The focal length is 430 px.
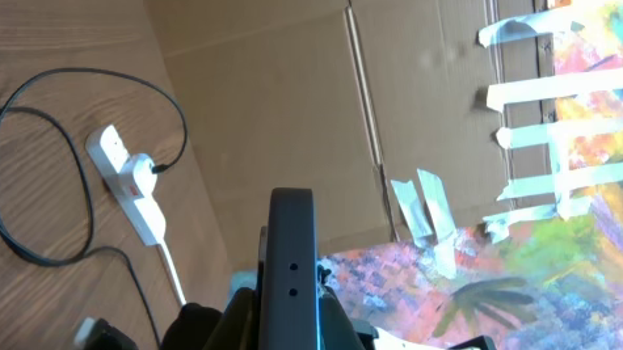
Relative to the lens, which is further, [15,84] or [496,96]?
[496,96]

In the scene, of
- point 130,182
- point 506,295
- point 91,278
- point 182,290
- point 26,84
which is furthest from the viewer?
point 506,295

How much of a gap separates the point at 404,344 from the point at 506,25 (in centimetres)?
79.8

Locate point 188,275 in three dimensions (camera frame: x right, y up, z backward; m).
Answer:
(-0.237, -0.193, -0.803)

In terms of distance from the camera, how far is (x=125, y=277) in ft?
1.89

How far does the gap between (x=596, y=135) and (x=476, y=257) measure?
404 millimetres

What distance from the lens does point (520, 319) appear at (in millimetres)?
1236

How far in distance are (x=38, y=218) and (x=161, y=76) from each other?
1.785ft

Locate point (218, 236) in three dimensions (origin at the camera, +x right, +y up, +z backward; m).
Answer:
(-0.235, -0.154, -1.059)

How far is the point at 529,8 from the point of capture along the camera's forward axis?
0.95m

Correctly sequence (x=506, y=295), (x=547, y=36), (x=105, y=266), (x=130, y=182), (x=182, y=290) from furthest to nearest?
(x=506, y=295)
(x=547, y=36)
(x=182, y=290)
(x=130, y=182)
(x=105, y=266)

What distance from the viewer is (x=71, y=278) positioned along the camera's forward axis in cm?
46.1

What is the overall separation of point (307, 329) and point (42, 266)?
17.59 inches

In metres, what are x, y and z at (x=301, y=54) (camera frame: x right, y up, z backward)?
(-0.025, 0.272, -0.952)

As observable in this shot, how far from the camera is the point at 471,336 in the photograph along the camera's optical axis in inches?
49.28

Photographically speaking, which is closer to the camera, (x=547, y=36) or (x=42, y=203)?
(x=42, y=203)

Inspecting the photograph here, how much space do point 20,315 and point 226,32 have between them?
71.5 cm

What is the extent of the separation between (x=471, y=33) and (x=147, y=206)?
77.3 cm

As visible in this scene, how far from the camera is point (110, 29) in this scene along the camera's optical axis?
697 mm

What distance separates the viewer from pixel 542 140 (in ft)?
3.47

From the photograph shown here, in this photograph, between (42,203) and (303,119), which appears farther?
(303,119)

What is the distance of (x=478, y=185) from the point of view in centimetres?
109.2

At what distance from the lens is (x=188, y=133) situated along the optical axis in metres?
1.00
